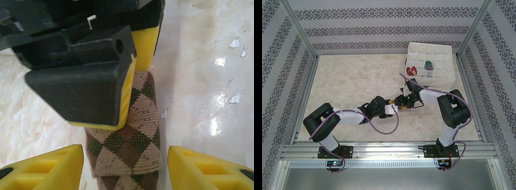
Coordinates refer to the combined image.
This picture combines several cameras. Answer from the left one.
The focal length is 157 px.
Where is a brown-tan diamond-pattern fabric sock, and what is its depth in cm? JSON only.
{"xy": [139, 118], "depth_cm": 11.1}
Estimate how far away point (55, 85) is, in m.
0.079
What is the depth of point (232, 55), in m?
0.125
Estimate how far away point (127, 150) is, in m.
0.102
